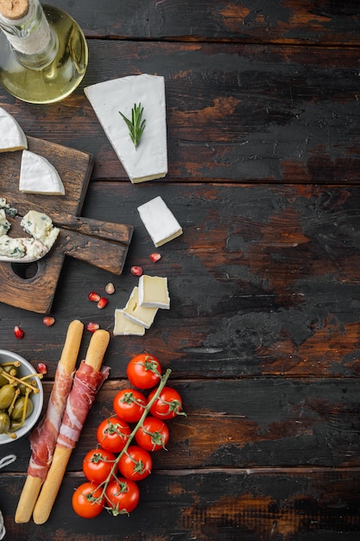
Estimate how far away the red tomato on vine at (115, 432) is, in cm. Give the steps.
Opposite edges: (120, 419), (103, 449)
True size ≈ 3.2 cm
Apparent size = √((120 - 103)² + (449 - 419)²) = 34 px
Focal length ≈ 760 px
Depth = focal length · true size / apparent size = 760 · 3.2 / 34 = 71.5 cm
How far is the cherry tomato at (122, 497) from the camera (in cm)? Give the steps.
Opposite edges: (120, 477), (120, 514)
True size ≈ 3.5 cm
Apparent size = 514 - 477 = 37 px
Depth = focal length · true size / apparent size = 760 · 3.5 / 37 = 71.9 cm
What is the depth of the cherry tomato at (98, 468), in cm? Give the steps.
Opposite edges: (104, 449), (89, 481)
True size ≈ 3.3 cm
Apparent size = √((104 - 89)² + (481 - 449)²) = 35 px
Depth = focal length · true size / apparent size = 760 · 3.3 / 35 = 71.7 cm
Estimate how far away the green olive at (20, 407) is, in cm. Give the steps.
Opposite edges: (28, 397), (18, 422)
True size ≈ 2.4 cm
Apparent size = √((28 - 18)² + (422 - 397)²) = 27 px
Depth = focal length · true size / apparent size = 760 · 2.4 / 27 = 67.6 cm
